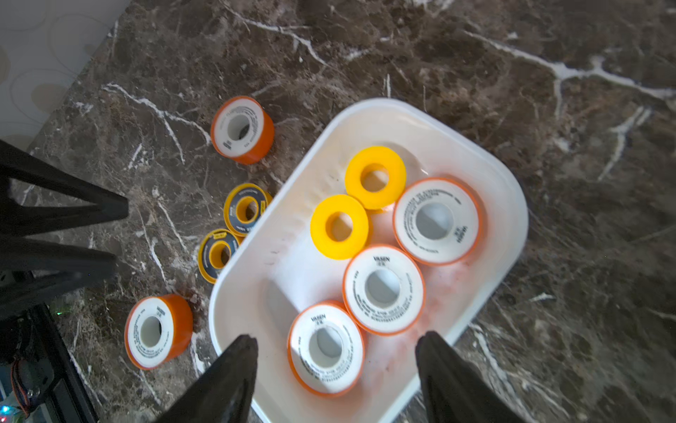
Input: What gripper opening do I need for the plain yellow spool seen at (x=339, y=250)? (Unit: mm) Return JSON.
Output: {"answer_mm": 58}
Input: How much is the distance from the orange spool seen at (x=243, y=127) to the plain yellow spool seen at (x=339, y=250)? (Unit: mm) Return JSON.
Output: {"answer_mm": 192}
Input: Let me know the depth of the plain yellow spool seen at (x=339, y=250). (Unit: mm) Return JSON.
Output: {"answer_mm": 222}
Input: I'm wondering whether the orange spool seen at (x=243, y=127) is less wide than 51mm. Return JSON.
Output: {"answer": false}
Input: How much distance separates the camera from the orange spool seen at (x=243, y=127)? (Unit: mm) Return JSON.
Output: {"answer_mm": 295}
